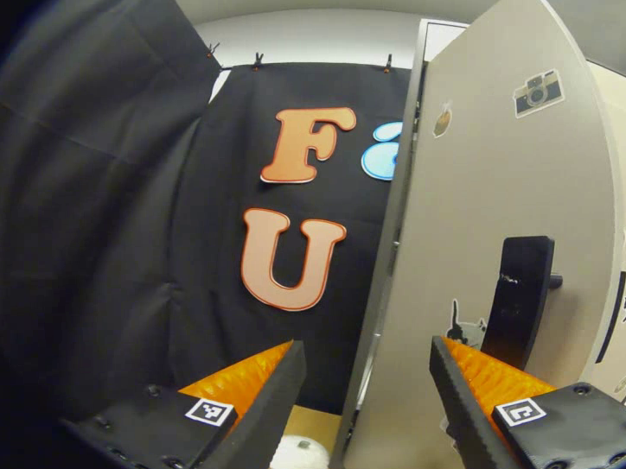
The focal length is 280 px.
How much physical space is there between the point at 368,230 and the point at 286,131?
463 millimetres

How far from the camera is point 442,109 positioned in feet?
0.927

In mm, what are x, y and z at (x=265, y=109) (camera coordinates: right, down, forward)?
(-195, -508, 910)

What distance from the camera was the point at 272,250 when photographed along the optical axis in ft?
2.708

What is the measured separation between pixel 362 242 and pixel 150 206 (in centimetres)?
65.7

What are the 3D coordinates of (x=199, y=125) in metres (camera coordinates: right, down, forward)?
(-0.426, -0.422, 0.866)

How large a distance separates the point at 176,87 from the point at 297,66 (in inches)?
19.64

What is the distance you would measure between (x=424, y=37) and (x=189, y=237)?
2.874ft

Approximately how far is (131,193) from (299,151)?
551 millimetres

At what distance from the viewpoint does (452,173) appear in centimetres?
24.7

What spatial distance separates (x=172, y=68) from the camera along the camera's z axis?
666mm

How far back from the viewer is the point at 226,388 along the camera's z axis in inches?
3.70

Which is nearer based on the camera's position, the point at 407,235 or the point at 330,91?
the point at 407,235

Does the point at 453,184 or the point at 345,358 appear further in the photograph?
the point at 345,358

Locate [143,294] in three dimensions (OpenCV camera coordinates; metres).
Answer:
(-0.538, 0.218, 0.736)

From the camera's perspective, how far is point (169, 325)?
799mm

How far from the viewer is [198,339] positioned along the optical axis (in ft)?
2.818

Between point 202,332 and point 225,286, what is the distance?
0.713 feet

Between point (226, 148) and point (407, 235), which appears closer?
point (407, 235)

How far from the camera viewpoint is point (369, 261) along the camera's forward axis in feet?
2.514

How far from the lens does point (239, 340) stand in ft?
2.878
